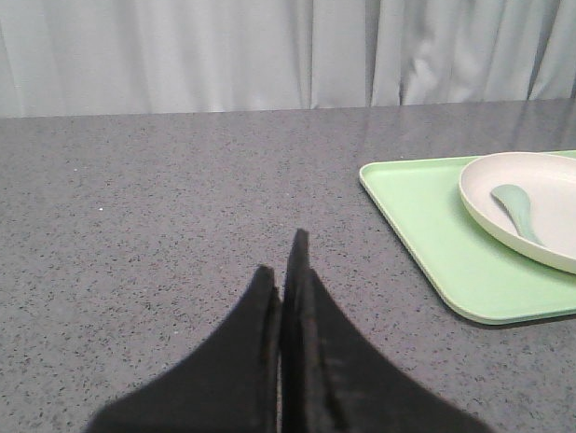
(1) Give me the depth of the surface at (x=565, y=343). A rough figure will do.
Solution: 35 cm
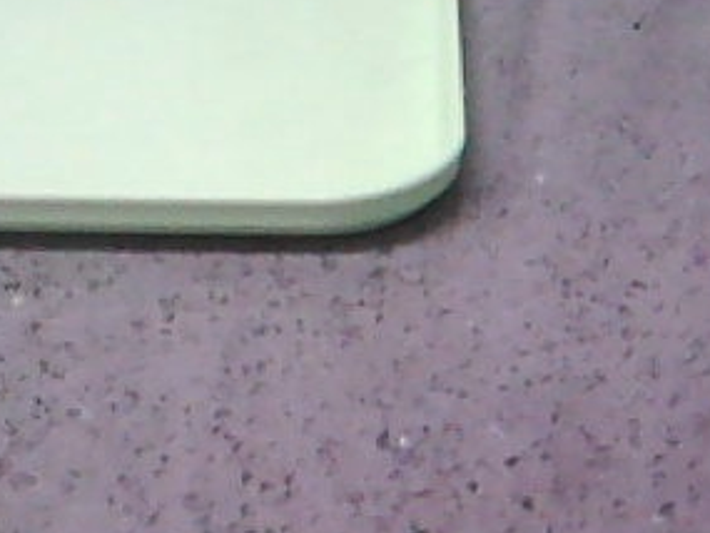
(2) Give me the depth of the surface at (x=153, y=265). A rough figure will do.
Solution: 27 cm
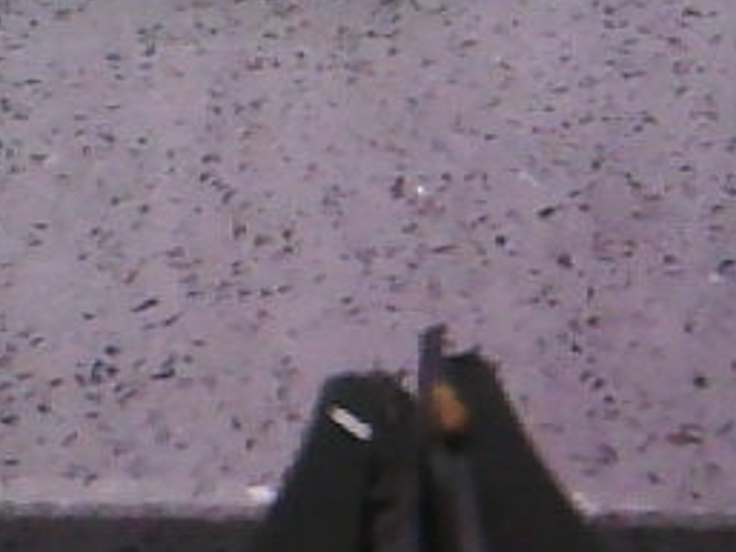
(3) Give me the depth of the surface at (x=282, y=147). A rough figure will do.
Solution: 23 cm
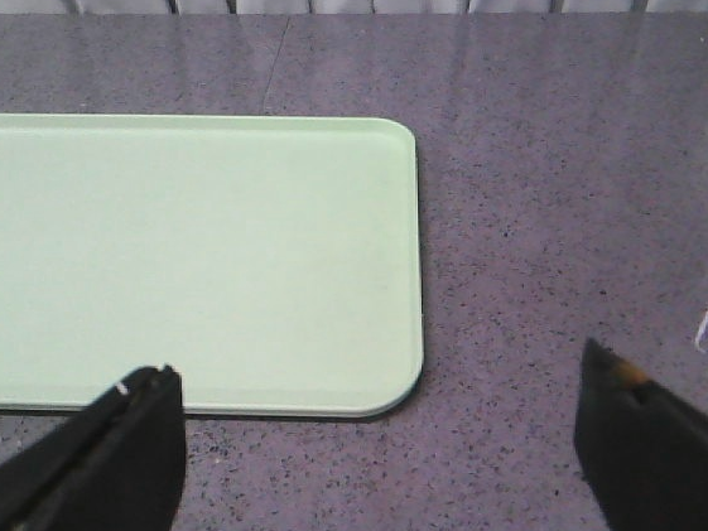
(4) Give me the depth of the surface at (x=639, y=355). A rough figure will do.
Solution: 33 cm
